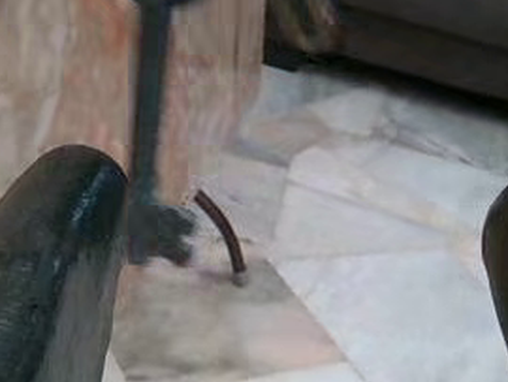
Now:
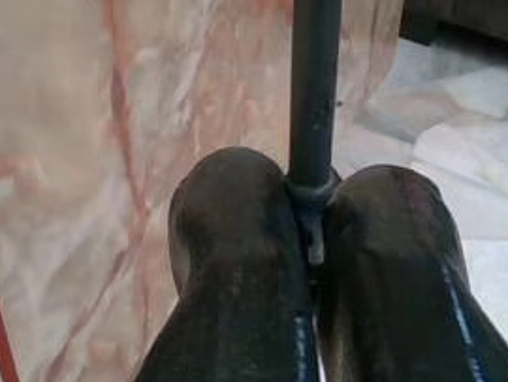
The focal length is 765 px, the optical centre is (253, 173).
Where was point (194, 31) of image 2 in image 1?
[49, 75]
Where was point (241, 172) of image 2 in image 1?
moved
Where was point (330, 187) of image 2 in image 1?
moved
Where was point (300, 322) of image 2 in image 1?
on the gripper
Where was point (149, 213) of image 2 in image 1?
hidden
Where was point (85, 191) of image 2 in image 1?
out of view
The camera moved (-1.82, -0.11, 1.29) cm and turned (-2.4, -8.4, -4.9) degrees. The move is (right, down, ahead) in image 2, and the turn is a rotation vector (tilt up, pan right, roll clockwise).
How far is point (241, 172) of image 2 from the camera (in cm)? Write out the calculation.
Same point in image 1: it moved, so can't triangulate
Depth ≈ 9.3 cm
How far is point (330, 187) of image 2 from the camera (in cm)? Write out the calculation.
Same point in image 1: it moved, so can't triangulate
Depth ≈ 9.5 cm
